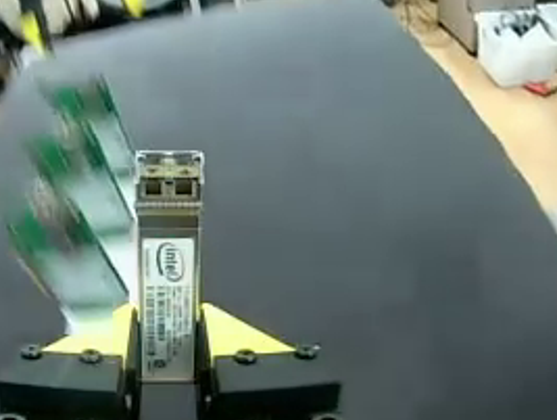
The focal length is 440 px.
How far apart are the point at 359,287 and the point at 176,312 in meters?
0.284

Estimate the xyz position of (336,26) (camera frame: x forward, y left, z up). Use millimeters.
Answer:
(672, -106, 292)

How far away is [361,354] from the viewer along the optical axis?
331 millimetres

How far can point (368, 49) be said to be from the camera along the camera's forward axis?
61.4cm

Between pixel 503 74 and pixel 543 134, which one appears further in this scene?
pixel 503 74

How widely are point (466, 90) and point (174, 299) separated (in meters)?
1.956

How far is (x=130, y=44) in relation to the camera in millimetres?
705

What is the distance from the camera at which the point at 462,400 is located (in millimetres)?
294

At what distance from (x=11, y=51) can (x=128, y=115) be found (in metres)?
2.121

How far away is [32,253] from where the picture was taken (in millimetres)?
263

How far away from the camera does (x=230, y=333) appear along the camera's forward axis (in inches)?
4.03

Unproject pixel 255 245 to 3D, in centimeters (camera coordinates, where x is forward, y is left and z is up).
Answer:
(40.9, 2.1, -3.3)

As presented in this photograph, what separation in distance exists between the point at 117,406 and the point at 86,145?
26.7cm

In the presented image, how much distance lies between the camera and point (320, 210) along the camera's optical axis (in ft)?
1.413

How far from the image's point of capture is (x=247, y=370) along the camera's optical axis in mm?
87

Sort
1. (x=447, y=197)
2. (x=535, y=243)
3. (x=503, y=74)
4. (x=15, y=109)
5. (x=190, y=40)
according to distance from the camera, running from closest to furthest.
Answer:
1. (x=535, y=243)
2. (x=447, y=197)
3. (x=15, y=109)
4. (x=190, y=40)
5. (x=503, y=74)

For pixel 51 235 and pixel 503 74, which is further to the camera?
pixel 503 74
